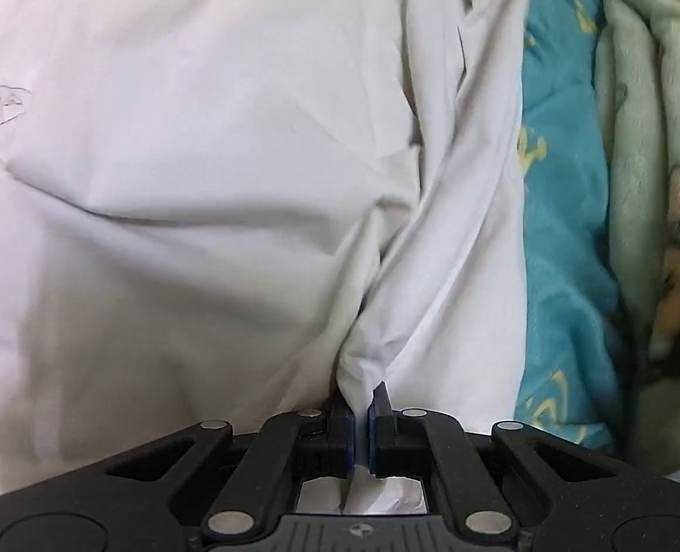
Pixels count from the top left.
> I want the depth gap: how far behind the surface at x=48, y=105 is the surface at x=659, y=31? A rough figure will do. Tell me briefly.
Around 194 mm, I think.
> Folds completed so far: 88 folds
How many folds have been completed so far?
So far, 88 folds have been completed.
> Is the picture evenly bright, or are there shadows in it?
The lighting is uneven, with soft shadows along the folds and darker areas in places.
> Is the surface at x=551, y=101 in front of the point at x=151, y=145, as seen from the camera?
nope
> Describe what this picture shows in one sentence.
A black two-fingered gripper is pinching a fold of white cloth, with teal patterned fabric and a fuzzy pale green textile lying to the right.
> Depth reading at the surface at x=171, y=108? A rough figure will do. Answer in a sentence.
It's about 132 mm away.
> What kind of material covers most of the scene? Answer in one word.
Fabric
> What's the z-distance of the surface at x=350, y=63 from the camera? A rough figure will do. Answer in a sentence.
The surface at x=350, y=63 sits about 173 mm away.
